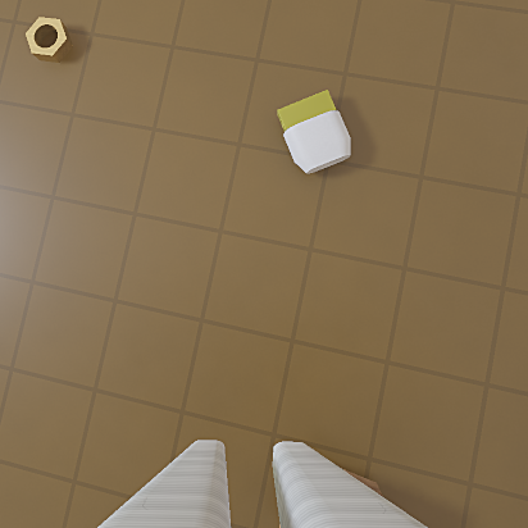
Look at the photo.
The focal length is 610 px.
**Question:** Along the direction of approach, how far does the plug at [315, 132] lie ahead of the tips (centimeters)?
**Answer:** 14.6

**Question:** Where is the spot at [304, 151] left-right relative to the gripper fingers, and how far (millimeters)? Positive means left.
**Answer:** -32

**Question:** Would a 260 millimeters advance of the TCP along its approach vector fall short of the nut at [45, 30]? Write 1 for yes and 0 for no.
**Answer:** 0

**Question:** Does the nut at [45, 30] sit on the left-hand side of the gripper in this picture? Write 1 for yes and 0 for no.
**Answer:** 1

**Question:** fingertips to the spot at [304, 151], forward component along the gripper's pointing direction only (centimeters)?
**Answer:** 14.4

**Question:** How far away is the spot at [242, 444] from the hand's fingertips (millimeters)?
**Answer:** 139

